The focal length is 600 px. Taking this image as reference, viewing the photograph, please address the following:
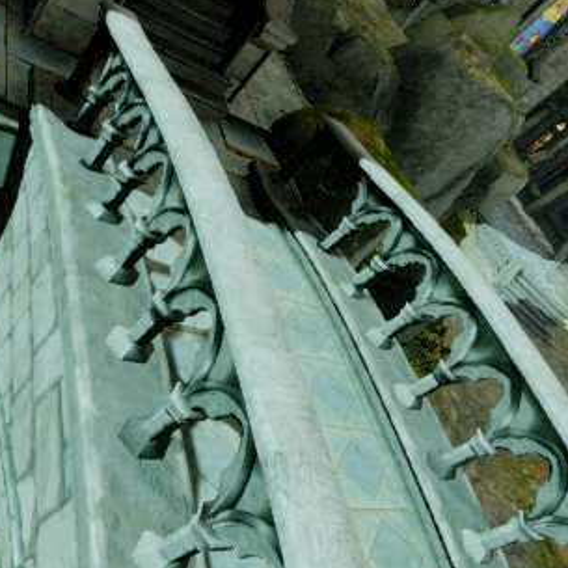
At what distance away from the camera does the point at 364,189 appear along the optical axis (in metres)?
6.90

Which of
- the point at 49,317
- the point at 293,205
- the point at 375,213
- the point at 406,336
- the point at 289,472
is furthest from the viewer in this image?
the point at 406,336

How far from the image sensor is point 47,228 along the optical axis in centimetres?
496

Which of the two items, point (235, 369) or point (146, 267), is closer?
point (235, 369)

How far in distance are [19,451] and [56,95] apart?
361 centimetres

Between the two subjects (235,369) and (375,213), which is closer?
(235,369)

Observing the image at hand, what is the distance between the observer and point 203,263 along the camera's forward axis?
3473 mm

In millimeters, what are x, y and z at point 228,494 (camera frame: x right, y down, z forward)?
(-294, 1012, 2917)

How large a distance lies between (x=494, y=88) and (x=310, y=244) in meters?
6.93

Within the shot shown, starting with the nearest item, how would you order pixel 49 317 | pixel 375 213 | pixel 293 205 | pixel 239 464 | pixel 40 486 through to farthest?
pixel 239 464, pixel 40 486, pixel 49 317, pixel 375 213, pixel 293 205

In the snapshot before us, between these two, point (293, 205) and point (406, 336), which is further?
point (406, 336)

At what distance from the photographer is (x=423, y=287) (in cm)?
613

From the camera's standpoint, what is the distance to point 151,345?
4.04 m

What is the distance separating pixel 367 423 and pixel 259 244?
2312 mm

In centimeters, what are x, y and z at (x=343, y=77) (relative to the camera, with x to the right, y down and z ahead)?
(106, -404, 1181)

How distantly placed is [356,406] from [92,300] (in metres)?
2.96

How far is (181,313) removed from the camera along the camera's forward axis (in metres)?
3.71

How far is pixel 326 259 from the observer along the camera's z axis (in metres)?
7.03

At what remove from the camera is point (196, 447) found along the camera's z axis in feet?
13.9

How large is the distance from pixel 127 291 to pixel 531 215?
38.1 m

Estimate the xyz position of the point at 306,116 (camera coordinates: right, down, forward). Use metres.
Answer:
(0.27, -2.58, 9.22)

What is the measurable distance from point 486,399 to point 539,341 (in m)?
7.25

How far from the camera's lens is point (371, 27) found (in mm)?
14859
